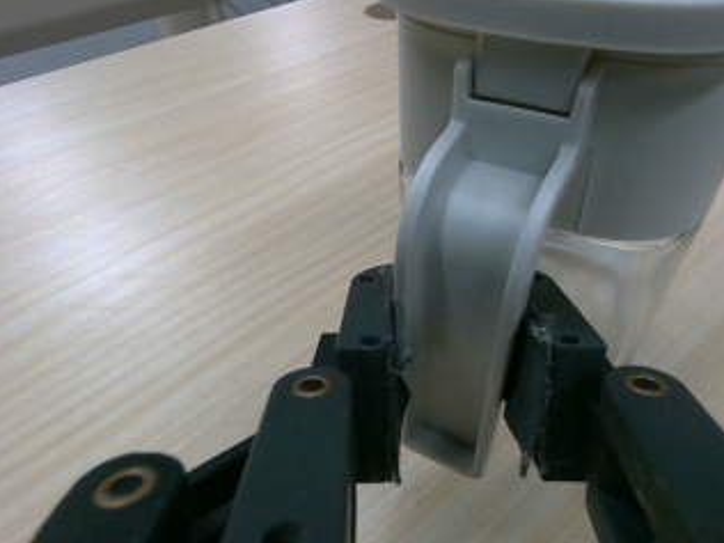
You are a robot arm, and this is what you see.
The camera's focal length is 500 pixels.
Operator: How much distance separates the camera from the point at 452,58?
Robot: It's 8 centimetres away.
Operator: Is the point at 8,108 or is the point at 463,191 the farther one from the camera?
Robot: The point at 8,108 is farther.
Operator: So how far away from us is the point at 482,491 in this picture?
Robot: Roughly 12 centimetres from the viewpoint.
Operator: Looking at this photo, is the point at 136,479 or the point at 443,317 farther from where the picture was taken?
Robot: Probably the point at 443,317.
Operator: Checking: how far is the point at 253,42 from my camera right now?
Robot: Close to 37 centimetres.
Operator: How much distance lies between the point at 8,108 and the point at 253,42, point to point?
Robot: Around 16 centimetres, point to point.
